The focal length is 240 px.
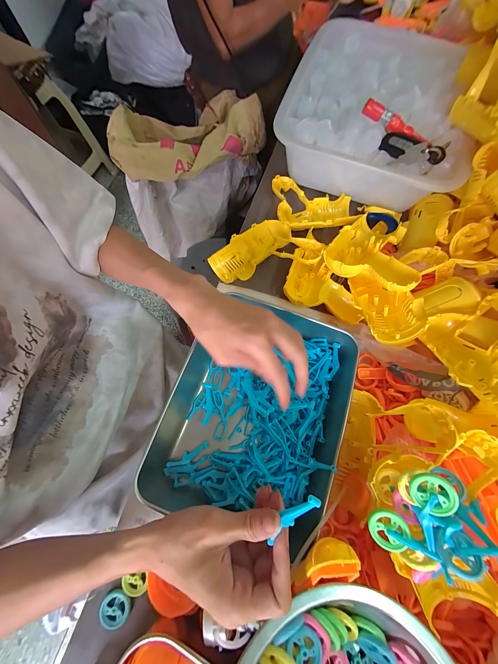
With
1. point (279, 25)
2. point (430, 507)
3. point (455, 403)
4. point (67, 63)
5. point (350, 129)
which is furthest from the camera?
point (67, 63)

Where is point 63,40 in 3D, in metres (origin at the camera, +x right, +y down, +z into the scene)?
(-0.866, -1.365, 1.106)

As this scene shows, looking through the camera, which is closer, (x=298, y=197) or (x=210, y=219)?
(x=298, y=197)

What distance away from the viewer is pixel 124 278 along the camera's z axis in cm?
31.8

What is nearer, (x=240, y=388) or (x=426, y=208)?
(x=240, y=388)

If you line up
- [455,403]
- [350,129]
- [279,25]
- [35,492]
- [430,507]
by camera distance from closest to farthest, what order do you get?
[430,507] → [455,403] → [35,492] → [350,129] → [279,25]

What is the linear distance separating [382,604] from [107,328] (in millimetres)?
452

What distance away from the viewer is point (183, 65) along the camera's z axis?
1.110 meters

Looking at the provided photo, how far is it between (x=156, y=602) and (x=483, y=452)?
347mm

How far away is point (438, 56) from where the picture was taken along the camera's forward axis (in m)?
0.426

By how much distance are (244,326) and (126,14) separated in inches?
63.62

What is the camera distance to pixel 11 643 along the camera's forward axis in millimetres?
730

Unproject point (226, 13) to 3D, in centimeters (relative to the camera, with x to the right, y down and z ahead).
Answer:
(-5.2, -72.7, 54.0)

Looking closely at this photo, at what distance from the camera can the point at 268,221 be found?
38.4 centimetres

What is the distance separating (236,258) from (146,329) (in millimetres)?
209

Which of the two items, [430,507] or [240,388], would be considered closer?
[430,507]

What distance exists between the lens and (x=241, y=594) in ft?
0.552

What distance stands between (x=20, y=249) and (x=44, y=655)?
125.4 cm

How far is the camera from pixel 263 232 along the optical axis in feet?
1.276

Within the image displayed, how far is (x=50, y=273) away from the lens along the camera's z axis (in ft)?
0.863

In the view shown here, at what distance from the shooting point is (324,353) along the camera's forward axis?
1.058 feet

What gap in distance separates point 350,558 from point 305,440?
11.3cm

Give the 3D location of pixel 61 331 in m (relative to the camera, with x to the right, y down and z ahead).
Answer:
(-0.235, 0.000, 0.297)
